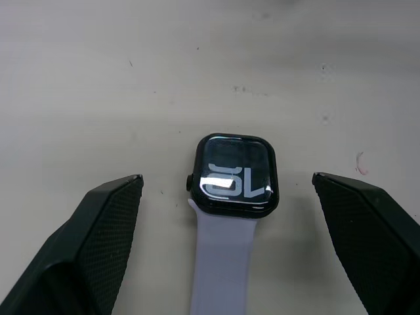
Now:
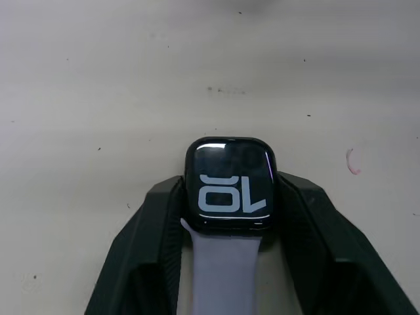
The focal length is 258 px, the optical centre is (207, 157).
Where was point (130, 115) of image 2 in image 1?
[160, 109]
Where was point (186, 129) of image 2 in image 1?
[211, 125]
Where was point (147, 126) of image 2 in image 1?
[176, 121]
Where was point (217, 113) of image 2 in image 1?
[240, 111]
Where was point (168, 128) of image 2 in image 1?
[195, 124]
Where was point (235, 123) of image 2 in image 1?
[257, 122]
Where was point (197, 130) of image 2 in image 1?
[222, 127]
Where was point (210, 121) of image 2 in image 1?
[233, 119]
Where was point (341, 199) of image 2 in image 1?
hidden
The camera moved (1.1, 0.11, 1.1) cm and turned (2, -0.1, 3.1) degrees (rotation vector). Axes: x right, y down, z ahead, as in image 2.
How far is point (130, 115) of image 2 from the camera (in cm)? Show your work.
Match in image 1: (160, 109)
Lens distortion: small
Without the rotation = (160, 109) rotated by (-2, 0.1, -3.1) degrees = (158, 121)
Parallax in x = 158 - 130 = 28 px
Pixels from centre = 158 - 207 = -49 px
Depth = (focal length * move right - pixels from centre * move ahead) / parallax = (258 * 1.1 - (-49) * 1.1) / 28 = (283.8 - (-53.9)) / 28 = 337.7 / 28 = 12.1 cm
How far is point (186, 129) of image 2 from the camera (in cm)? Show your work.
Match in image 1: (211, 125)
Lens distortion: small
Without the rotation = (211, 125) rotated by (-2, 0.1, -3.1) degrees = (210, 134)
Parallax in x = 210 - 186 = 24 px
Pixels from centre = 210 - 207 = 3 px
Depth = (focal length * move right - pixels from centre * move ahead) / parallax = (258 * 1.1 - 3 * 1.1) / 24 = (283.8 - 3.3) / 24 = 280.5 / 24 = 11.7 cm
